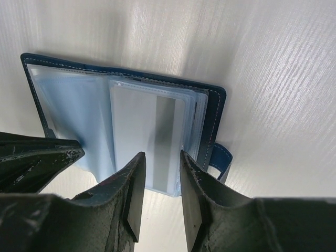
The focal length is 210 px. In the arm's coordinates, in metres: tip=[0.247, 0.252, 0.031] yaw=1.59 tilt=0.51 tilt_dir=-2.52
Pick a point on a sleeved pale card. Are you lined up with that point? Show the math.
Sleeved pale card: at (136, 131)
Spot straight below the gripper: (167, 147)
Gap right in the picture ≈ -0.025 m
Gap up in the picture ≈ 0.010 m
Picture right, in the arm's axes = (cos(yaw), sin(yaw)) = (cos(1.59), sin(1.59)) = (-0.019, 1.000)
Picture up, in the arm's axes = (-sin(yaw), cos(yaw)) = (-1.000, -0.019)
Move = gap right × picture right + gap up × picture up = -0.025 × (-0.019, 1.000) + 0.010 × (-1.000, -0.019) = (-0.010, -0.025) m
Goal = tip + move = (0.247, 0.252) + (-0.010, -0.025) = (0.237, 0.227) m
Distance to move = √((-0.010)² + (-0.025)²) = 0.027 m
Lined up (within 0.02 m)? 0.027 ≥ 0.02, so no
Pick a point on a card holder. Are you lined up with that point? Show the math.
Card holder: at (213, 115)
Spot straight below the gripper: (167, 147)
Gap right in the picture ≈ 0.031 m
Gap up in the picture ≈ 0.029 m
Picture right, in the arm's axes = (cos(yaw), sin(yaw)) = (cos(1.59), sin(1.59)) = (-0.019, 1.000)
Picture up, in the arm's axes = (-sin(yaw), cos(yaw)) = (-1.000, -0.019)
Move = gap right × picture right + gap up × picture up = 0.031 × (-0.019, 1.000) + 0.029 × (-1.000, -0.019) = (-0.030, 0.030) m
Goal = tip + move = (0.247, 0.252) + (-0.030, 0.030) = (0.217, 0.282) m
Distance to move = √((-0.030)² + 0.030²) = 0.042 m
Lined up (within 0.02 m)? 0.042 ≥ 0.02, so no
